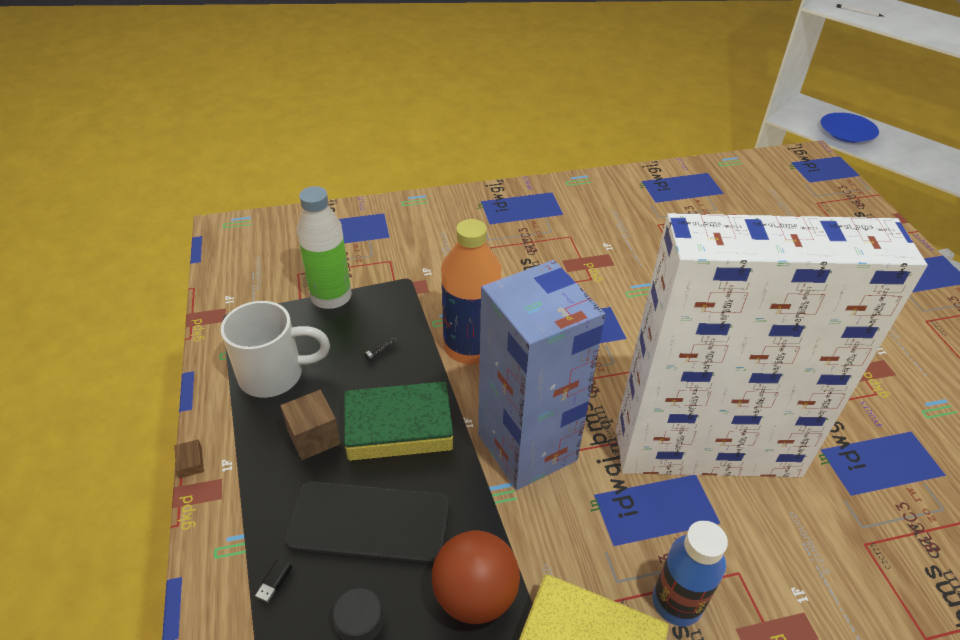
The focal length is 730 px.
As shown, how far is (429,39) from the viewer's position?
3.06 meters

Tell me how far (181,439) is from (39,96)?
251.2 centimetres

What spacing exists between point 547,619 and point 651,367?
0.733 feet

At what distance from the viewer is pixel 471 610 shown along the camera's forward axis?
0.58 metres

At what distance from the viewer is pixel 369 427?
2.406ft

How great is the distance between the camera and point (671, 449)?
70.3 cm

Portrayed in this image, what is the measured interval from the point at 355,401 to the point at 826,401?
449 mm

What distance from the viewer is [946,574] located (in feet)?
2.18

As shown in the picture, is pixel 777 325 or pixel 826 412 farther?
pixel 826 412

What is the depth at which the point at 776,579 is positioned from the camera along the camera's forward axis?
658 mm

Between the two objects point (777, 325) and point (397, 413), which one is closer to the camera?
point (777, 325)

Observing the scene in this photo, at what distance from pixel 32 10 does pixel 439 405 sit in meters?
3.44

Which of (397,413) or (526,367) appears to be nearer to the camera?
(526,367)

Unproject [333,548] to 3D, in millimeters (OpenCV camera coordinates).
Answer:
(-133, 207, 664)

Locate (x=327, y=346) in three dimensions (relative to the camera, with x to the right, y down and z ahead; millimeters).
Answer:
(-165, 29, 792)

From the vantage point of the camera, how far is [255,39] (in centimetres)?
304.2

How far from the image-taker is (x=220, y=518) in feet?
2.27
